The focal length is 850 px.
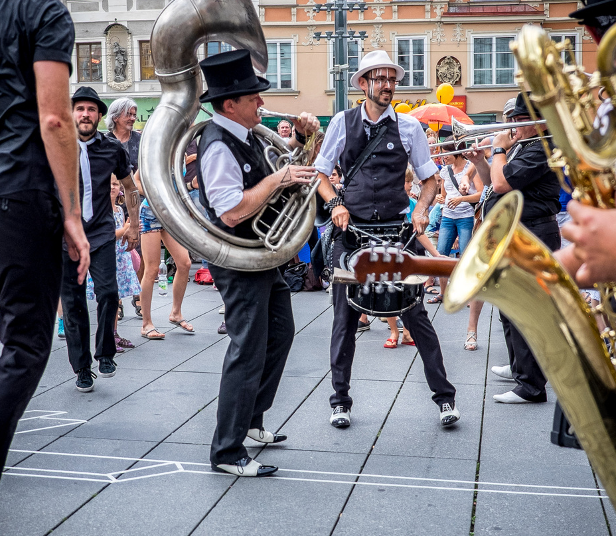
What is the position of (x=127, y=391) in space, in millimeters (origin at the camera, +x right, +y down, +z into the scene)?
(-1189, 812, 5583)

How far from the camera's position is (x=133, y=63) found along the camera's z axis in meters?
30.9

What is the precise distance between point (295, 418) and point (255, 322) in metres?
1.10

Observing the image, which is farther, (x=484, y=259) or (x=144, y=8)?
(x=144, y=8)

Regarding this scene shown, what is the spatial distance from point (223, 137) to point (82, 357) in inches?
85.8

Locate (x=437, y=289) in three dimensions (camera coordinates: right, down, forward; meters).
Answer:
(1.63, 0.27, 10.68)

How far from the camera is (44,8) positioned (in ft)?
9.49

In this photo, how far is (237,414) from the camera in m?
3.99

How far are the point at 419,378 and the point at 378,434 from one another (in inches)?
55.4

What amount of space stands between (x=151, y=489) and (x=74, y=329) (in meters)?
2.28

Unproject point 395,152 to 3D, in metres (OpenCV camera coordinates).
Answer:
(0.54, -0.71, 5.20)

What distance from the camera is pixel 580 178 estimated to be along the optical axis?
5.37 ft

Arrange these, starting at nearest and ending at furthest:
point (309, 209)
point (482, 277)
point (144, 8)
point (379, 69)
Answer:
1. point (482, 277)
2. point (309, 209)
3. point (379, 69)
4. point (144, 8)

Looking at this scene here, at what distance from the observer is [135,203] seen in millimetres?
6696

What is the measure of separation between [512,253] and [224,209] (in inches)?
102

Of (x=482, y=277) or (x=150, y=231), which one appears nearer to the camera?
(x=482, y=277)

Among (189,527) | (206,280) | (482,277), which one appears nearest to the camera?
(482,277)

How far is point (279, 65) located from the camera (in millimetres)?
31338

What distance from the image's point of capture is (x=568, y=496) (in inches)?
144

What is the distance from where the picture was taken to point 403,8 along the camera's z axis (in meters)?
31.0

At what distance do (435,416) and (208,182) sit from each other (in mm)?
2012

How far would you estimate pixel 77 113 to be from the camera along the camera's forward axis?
6124 millimetres

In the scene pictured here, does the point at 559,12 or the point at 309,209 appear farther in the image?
the point at 559,12
